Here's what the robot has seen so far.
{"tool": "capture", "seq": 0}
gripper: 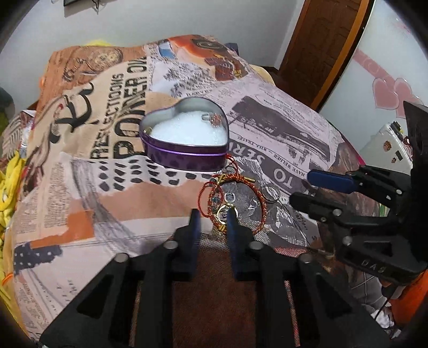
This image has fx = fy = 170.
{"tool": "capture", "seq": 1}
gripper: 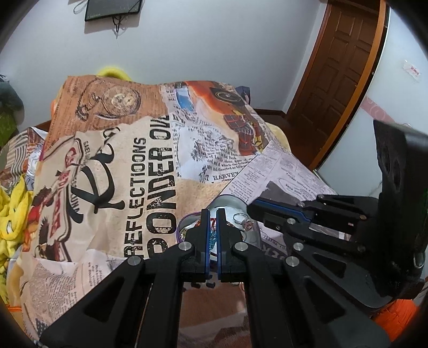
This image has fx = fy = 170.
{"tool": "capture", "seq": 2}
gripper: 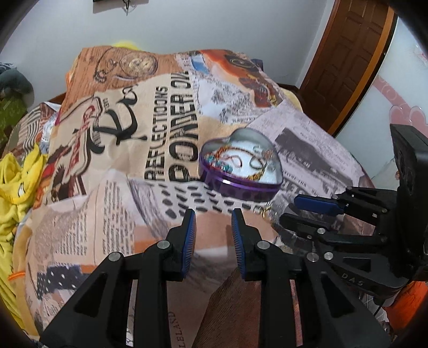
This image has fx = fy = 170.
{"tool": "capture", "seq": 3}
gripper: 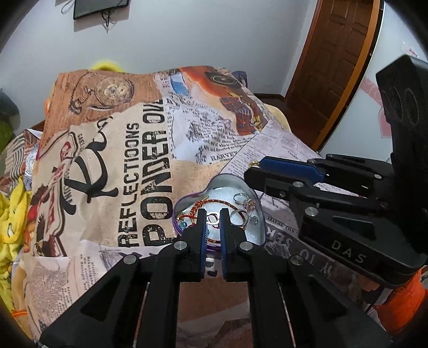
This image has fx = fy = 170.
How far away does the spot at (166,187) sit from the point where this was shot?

7.6 inches

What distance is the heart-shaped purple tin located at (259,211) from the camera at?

6.9 inches

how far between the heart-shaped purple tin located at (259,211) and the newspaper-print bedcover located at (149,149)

7.0 inches

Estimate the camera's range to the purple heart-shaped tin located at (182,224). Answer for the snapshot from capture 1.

6.9 inches

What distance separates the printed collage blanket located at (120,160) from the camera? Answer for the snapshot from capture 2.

6.4 inches

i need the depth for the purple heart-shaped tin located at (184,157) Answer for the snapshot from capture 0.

6.1 inches

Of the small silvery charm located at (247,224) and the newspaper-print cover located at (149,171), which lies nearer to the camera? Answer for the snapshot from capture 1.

the small silvery charm

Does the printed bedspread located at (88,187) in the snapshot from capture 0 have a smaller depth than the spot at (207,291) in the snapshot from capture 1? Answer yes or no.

yes

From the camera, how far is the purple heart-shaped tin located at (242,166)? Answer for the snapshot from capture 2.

7.4 inches

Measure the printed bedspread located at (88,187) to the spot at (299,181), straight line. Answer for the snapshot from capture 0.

8.4 inches

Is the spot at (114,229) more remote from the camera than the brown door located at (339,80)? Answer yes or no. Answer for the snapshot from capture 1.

no

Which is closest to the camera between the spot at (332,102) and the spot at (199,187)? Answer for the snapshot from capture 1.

the spot at (199,187)

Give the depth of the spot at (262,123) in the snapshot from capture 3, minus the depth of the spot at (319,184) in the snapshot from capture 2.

7.0 inches

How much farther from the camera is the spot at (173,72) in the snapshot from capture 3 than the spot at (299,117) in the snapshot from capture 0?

14.0 inches

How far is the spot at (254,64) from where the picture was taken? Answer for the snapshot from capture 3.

56.0 inches

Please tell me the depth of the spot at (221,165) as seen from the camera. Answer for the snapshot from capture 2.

7.2 inches

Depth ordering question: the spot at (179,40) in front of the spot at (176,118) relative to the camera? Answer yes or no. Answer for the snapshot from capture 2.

no

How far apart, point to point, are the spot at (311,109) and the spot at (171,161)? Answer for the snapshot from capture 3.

76.9 inches

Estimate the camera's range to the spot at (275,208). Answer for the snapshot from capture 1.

5.3 inches

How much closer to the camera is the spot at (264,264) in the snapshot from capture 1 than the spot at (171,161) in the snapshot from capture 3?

5.9 inches

